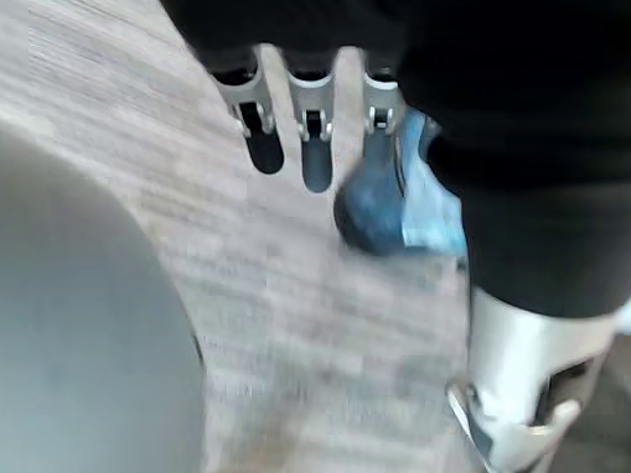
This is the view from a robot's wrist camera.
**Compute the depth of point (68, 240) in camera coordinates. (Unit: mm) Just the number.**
121

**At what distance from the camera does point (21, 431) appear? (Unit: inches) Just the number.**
3.8

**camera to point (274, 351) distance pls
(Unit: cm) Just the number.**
59.0

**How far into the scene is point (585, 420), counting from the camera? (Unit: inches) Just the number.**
32.3

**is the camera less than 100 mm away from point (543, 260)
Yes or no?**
yes

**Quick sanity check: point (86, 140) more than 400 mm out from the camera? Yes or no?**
yes

